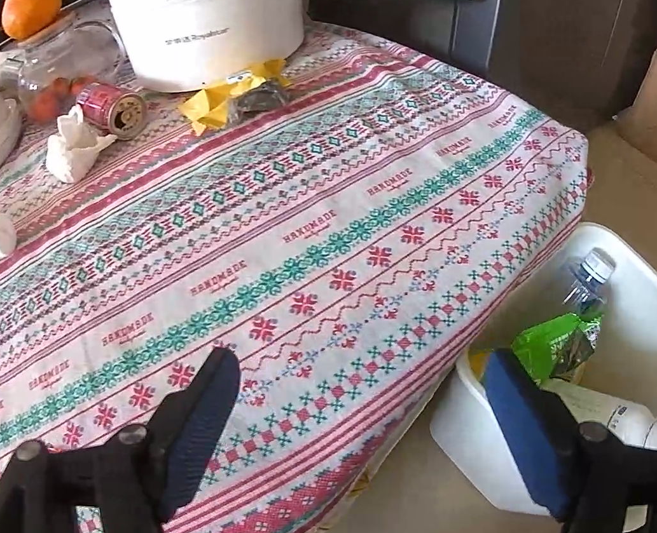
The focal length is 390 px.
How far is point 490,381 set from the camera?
10.4 cm

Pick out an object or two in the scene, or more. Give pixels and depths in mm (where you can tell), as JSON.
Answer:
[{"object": "small can", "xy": [114, 108], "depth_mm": 312}, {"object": "white pot", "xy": [206, 18], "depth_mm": 297}, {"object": "orange", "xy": [31, 6]}, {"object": "yellow wrapper", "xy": [225, 98], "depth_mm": 312}, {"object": "crumpled tissue", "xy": [72, 148], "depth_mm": 290}]

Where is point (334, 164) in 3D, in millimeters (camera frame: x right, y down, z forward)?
(4, -79, 297)

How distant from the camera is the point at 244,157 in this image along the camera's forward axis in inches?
12.26

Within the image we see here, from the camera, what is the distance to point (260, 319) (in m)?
0.226

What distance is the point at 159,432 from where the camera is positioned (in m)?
0.075

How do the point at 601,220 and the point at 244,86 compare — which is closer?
the point at 244,86

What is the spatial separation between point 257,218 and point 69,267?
158 mm

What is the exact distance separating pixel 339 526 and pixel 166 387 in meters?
0.333

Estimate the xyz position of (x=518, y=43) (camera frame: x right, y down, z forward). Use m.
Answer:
(0.252, -0.303, 0.420)

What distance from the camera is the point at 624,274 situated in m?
0.302

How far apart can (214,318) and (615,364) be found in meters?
0.412

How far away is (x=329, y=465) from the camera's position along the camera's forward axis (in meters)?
0.177

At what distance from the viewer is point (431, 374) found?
20.1 cm

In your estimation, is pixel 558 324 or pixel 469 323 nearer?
pixel 469 323

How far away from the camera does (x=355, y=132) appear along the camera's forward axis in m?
0.318

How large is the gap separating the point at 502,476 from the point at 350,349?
23.5cm

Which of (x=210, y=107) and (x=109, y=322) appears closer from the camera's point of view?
(x=109, y=322)
